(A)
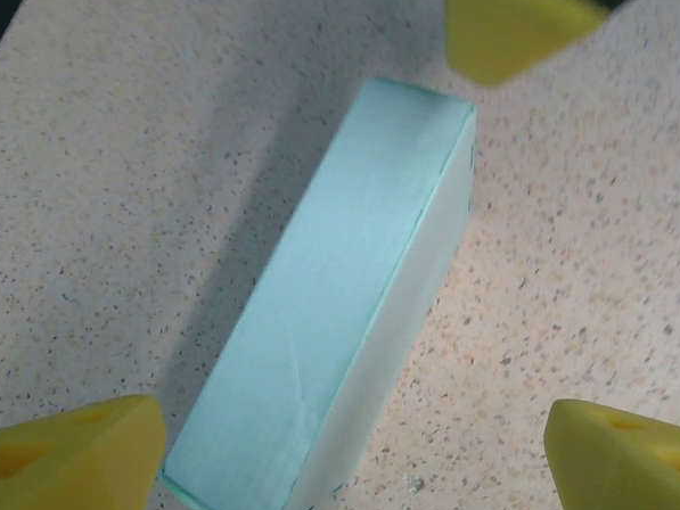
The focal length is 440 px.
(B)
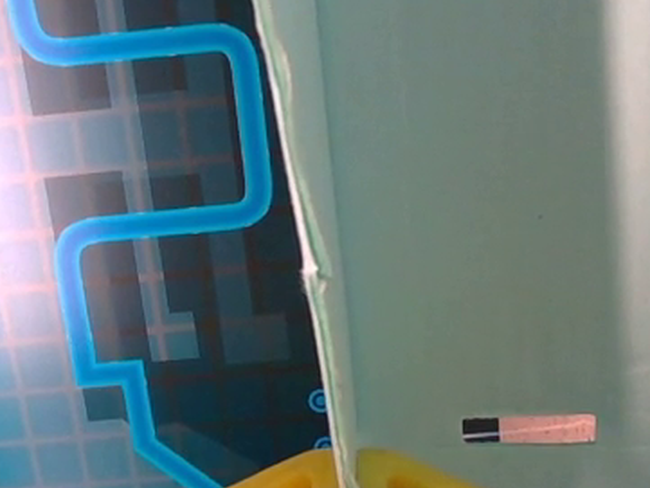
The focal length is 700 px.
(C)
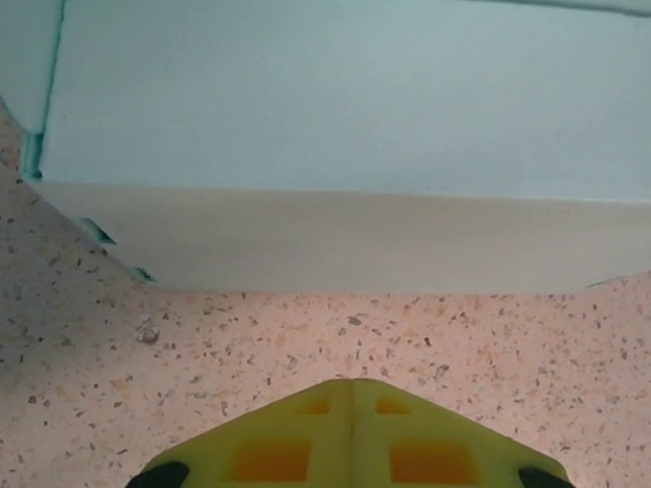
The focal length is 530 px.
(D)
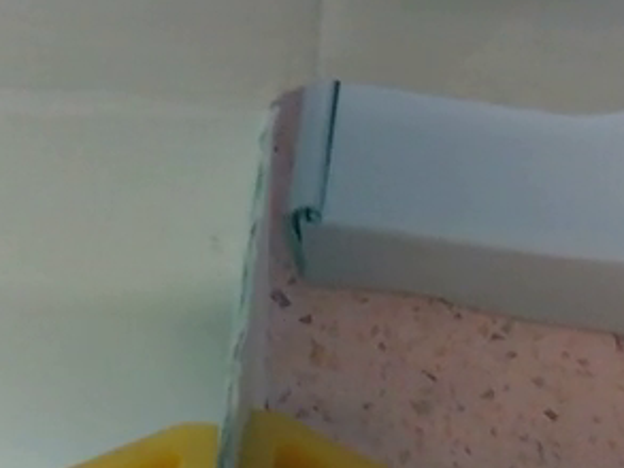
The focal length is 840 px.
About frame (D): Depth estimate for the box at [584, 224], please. About 16.6 cm from the camera.
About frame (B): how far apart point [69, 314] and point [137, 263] 6.1 cm or so.
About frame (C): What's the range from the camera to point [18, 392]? I'd estimate 17.6 cm.
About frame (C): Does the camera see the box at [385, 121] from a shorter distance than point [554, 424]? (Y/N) Y.
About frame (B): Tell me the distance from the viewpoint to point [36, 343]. Estimated at 49.4 cm.
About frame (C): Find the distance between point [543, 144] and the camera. About 9.3 cm from the camera.
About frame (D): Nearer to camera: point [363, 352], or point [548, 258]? Point [548, 258] is the nearer one.
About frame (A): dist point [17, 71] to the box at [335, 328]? 38.7 cm
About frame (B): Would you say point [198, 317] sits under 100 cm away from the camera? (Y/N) Y.
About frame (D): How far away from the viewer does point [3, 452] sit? Around 14.7 cm.
